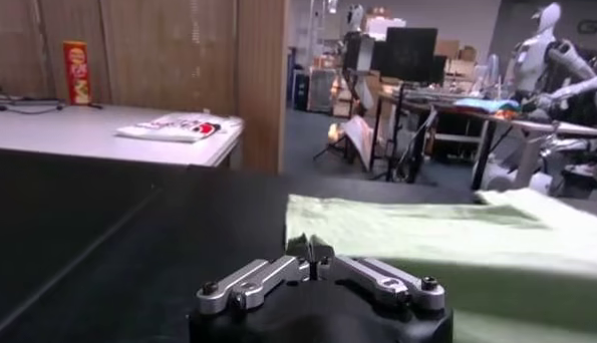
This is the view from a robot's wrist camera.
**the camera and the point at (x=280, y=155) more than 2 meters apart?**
No

